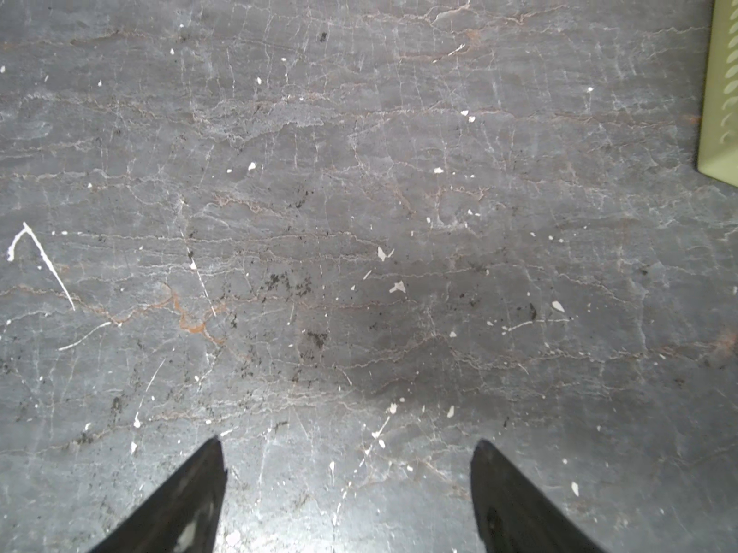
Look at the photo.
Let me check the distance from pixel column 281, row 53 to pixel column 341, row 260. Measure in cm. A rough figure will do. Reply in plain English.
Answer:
17cm
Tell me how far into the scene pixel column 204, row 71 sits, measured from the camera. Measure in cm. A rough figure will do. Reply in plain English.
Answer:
The depth is 23cm.
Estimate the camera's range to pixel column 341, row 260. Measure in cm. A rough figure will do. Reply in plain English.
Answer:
Pixel column 341, row 260 sits about 21cm away.
